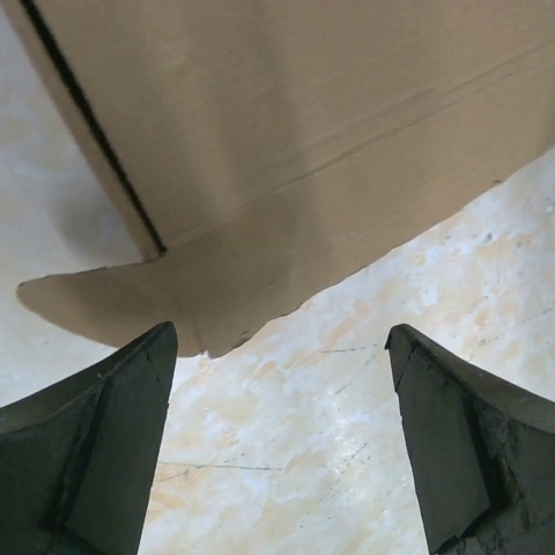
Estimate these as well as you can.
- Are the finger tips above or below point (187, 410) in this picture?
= above
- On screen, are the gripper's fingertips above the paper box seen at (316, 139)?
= no
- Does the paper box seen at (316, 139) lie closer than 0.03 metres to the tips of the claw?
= no
